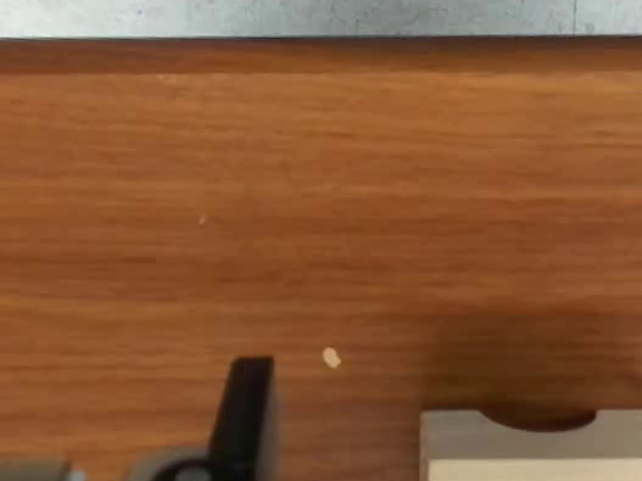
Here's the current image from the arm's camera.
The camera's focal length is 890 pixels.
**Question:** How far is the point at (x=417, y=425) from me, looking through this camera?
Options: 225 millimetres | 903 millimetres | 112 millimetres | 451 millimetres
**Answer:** 225 millimetres

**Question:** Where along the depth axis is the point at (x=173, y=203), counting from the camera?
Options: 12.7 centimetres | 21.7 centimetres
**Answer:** 21.7 centimetres

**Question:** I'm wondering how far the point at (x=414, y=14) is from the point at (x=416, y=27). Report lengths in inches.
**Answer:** 0.5 inches

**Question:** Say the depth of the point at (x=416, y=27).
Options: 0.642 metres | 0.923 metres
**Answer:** 0.923 metres

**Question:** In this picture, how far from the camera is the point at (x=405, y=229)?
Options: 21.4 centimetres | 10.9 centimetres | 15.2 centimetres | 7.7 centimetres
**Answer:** 21.4 centimetres

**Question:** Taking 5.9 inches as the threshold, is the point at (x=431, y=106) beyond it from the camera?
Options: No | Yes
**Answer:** Yes

